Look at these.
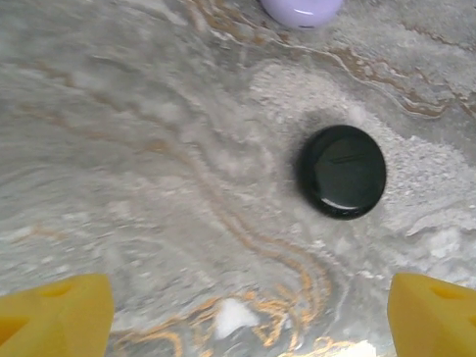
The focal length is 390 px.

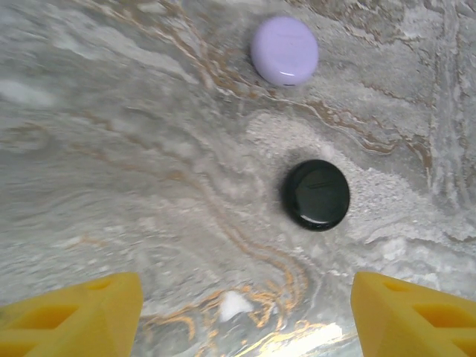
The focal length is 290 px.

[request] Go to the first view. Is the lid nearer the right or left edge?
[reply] right
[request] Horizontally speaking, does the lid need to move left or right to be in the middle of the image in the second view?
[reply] left
